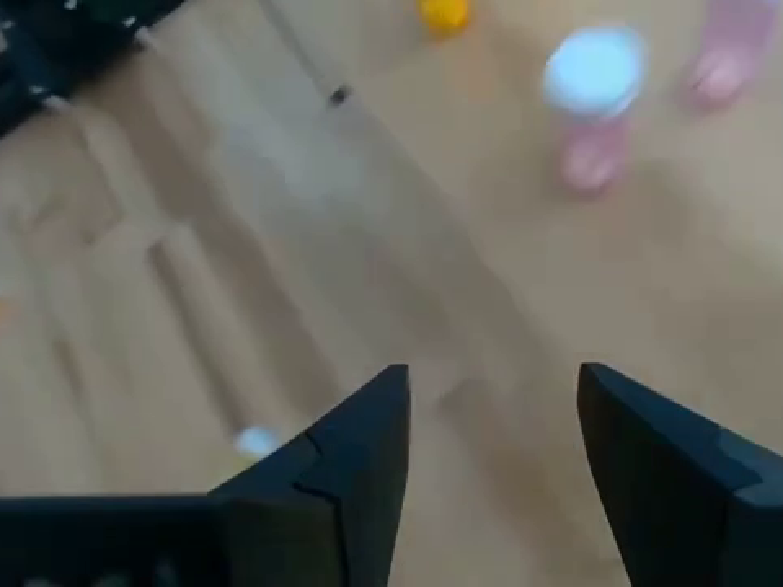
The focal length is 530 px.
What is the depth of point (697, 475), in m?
0.065
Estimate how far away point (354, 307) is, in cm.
37.7
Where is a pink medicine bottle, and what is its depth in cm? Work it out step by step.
Position in the image: (596, 64)
Endpoints: (547, 98), (627, 114)
Apparent size = sqrt((627 - 547)^2 + (114 - 98)^2) = 82 px
Real size ≈ 2.5 cm
Distance from the camera = focal length * real size / apparent size = 530 * 2.5 / 82 = 16.2 cm
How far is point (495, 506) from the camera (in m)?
0.323
